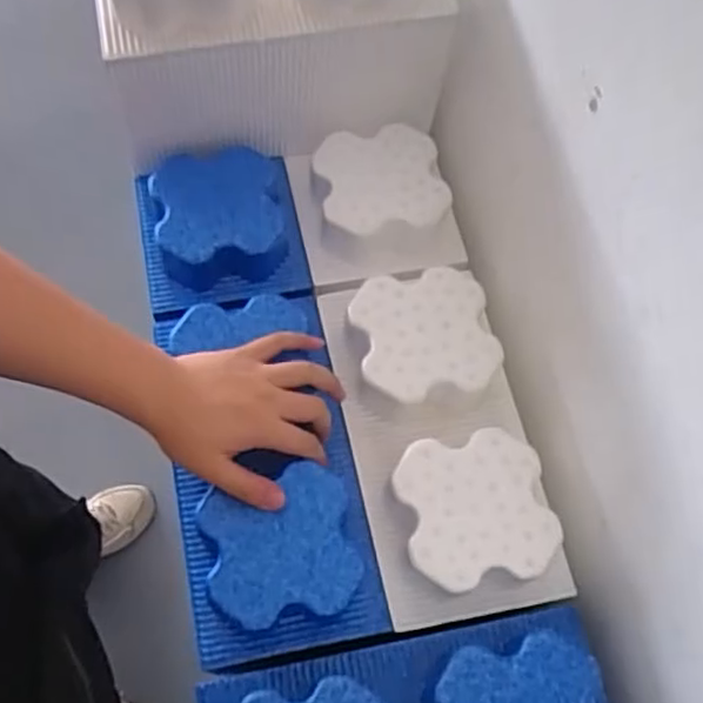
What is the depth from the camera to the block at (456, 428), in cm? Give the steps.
Edge pixels: (364, 283), (442, 624)
Real span across the view ≈ 29.1 cm
Apparent span = √((442 - 364)² + (624 - 283)²) = 350 px
Focal length ≈ 750 px
Distance = focal length · real span / apparent span = 750 · 29.1 / 350 = 62.4 cm
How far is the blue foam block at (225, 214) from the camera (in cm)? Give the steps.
Edge pixels: (141, 242), (296, 213)
Real span across the view ≈ 14.6 cm
Apparent span = √((296 - 141)² + (242 - 213)²) = 158 px
Distance = focal length · real span / apparent span = 750 · 14.6 / 158 = 69.3 cm
